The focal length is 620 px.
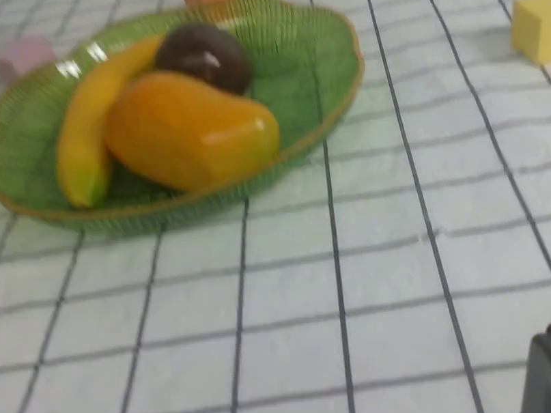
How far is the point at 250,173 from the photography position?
0.313 m

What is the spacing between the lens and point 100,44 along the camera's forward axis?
45.0cm

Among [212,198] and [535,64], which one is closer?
[212,198]

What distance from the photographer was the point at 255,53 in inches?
17.94

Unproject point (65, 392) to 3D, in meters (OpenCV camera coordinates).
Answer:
(-0.092, 0.082, 0.278)

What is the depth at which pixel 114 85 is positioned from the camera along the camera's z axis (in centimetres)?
39.2

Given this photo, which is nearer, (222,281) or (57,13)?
(222,281)

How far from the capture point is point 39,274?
343mm

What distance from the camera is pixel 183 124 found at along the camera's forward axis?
31.7 cm

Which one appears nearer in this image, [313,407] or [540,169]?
[313,407]

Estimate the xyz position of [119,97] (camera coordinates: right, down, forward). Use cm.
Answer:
(-8.5, -6.0, 35.3)

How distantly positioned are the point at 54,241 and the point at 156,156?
0.273ft

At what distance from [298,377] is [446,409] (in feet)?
0.201

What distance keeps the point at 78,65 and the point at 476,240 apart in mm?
297

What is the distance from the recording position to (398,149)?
35.1cm

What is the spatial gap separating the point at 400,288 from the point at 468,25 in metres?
0.244

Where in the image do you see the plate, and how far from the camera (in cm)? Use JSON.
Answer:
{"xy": [312, 76], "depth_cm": 42.1}

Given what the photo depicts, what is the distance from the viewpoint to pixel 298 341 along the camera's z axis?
0.268 m
